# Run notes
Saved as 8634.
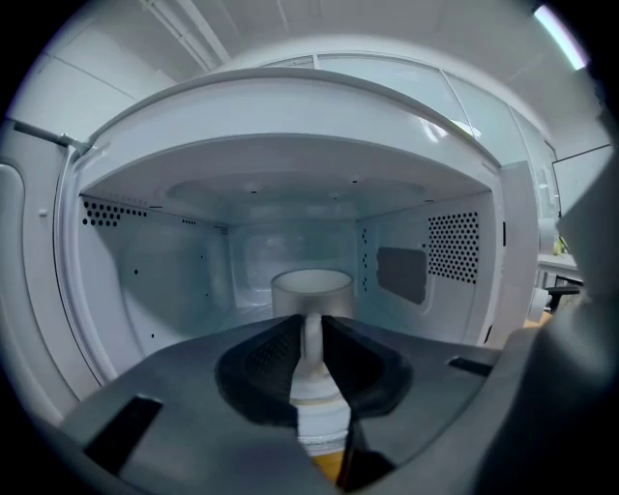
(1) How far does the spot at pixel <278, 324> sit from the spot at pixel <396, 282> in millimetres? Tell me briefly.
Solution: Looks like 190mm.
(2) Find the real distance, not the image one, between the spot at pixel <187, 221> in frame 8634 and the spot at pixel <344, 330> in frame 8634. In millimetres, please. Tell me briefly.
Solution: About 222mm apart.
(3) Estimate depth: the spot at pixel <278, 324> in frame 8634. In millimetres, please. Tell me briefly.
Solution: About 89mm.
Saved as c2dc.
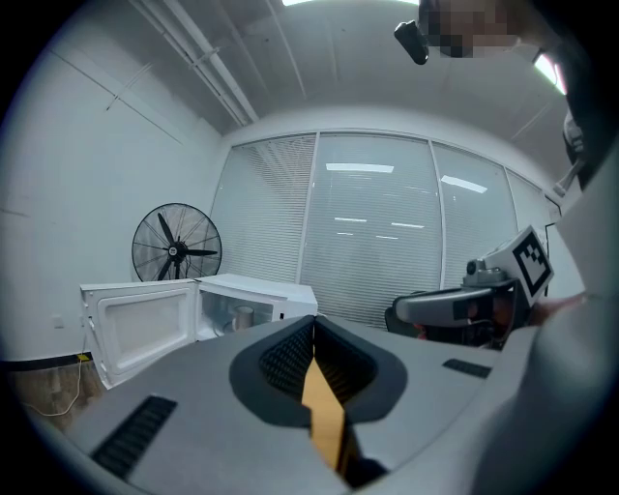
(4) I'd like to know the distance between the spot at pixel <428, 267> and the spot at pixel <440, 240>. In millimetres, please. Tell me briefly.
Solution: It's about 237mm.
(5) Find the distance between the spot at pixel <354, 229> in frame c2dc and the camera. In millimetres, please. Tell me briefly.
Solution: Looks like 1062mm.
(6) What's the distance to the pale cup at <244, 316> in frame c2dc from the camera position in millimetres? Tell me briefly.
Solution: Estimated at 494mm.
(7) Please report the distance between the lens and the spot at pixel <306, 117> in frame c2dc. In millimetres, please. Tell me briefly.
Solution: I'd say 1306mm.
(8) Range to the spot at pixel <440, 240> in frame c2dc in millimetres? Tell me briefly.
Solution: About 913mm.
